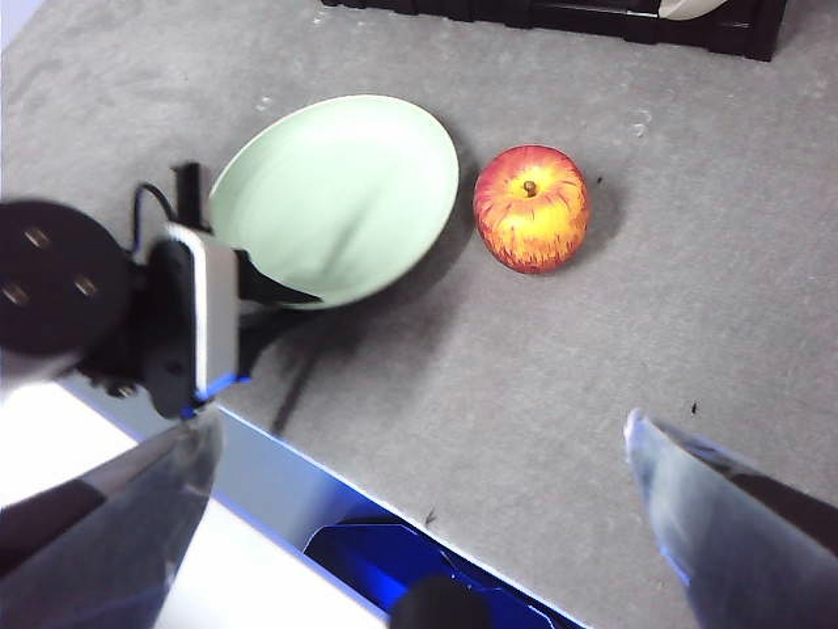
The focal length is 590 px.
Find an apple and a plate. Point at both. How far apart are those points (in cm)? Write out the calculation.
Apple: at (530, 206), depth ≈ 34.0 cm
Plate: at (345, 190), depth ≈ 47.1 cm
Offset in the image plane ≈ 13.1 cm
Depth offset = 47.1 - 34.0 = 13.1 cm
Straight-line distance = sqrt(offset in the image plane^2 + depth offset^2) = sqrt(13.1^2 + 13.1^2) = 18.5 cm
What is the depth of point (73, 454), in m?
0.46
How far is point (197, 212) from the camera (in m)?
0.31
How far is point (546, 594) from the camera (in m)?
0.31
